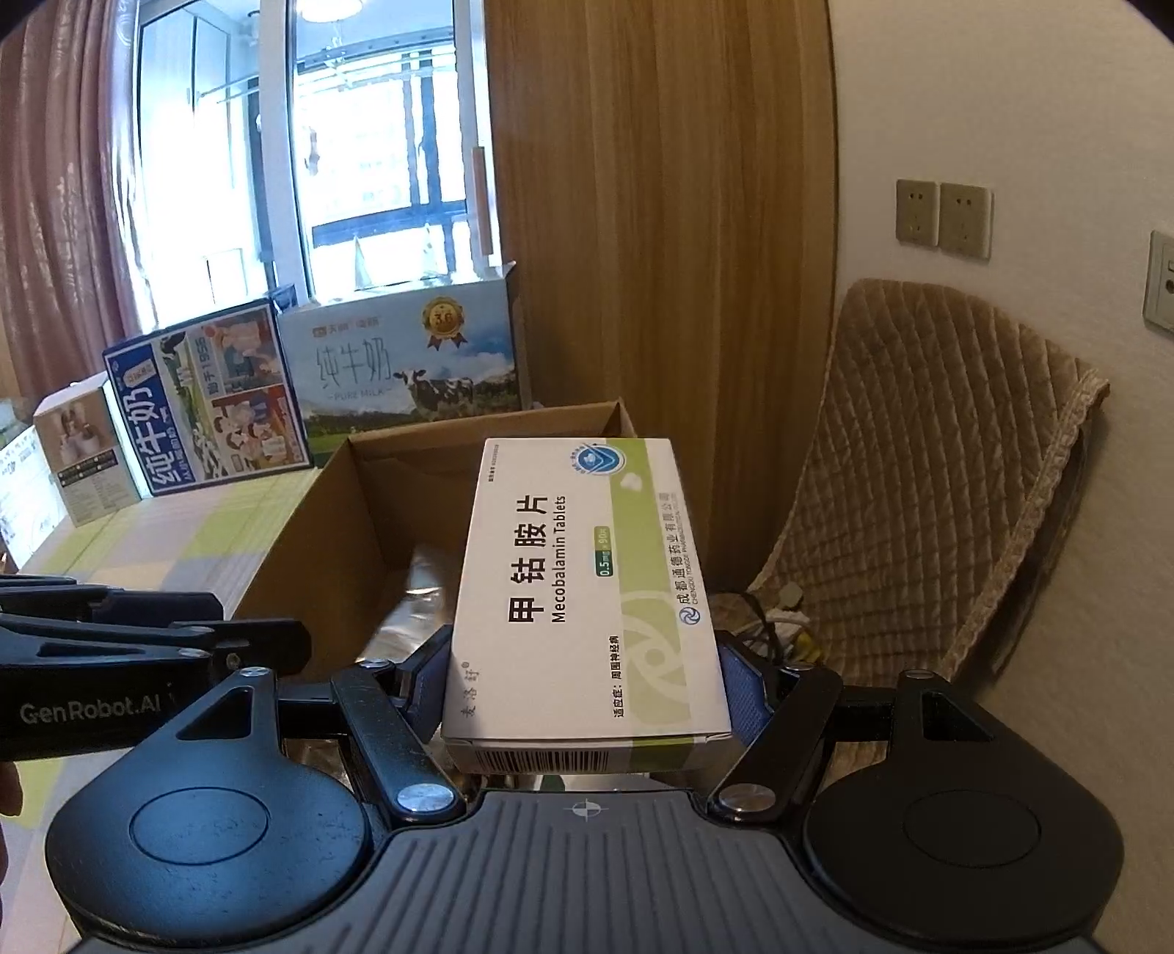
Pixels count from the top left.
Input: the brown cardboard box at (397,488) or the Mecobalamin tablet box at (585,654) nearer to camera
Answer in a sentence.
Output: Of the Mecobalamin tablet box at (585,654) and the brown cardboard box at (397,488), the one nearer the lens is the Mecobalamin tablet box.
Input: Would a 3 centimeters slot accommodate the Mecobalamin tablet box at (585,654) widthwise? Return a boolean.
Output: False
